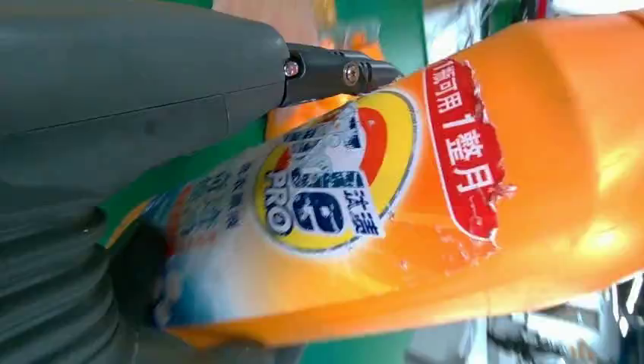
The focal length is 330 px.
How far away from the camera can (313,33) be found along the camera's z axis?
0.426 m

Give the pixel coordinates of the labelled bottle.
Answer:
(425, 190)

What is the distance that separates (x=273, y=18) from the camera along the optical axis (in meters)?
0.368
